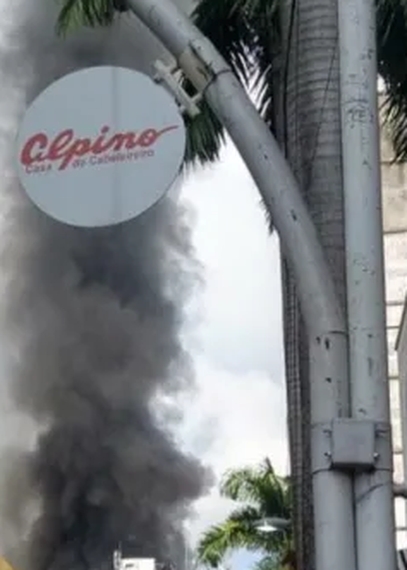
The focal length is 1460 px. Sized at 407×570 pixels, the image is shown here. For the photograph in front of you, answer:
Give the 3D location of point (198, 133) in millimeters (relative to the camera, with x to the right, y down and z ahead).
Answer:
(-64, -1863, 17966)

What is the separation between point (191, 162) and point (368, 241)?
1244 centimetres

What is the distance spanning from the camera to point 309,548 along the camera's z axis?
9.59 m

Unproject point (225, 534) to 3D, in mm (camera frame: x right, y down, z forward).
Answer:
(743, 8321, 48572)

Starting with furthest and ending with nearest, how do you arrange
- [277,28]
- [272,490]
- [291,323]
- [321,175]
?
[272,490]
[277,28]
[291,323]
[321,175]

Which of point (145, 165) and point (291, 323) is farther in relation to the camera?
point (291, 323)

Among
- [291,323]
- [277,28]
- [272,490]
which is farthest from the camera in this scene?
[272,490]

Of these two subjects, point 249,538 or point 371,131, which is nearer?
point 371,131

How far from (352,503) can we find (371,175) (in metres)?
1.38

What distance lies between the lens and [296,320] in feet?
37.3

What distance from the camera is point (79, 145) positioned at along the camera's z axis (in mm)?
6321

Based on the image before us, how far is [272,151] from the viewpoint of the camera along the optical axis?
604cm

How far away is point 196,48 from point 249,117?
371 millimetres

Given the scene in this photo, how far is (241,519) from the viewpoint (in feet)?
161

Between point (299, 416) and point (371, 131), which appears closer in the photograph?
point (371, 131)

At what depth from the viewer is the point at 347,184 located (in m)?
6.12

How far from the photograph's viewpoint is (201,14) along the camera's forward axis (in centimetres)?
1757

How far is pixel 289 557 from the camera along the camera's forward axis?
1621 inches

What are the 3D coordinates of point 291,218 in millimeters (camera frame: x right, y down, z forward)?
(355, -268, 5951)

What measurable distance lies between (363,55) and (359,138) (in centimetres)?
38

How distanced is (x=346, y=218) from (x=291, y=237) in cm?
35

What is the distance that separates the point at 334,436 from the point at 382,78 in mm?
14103

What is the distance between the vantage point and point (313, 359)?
5.91 m
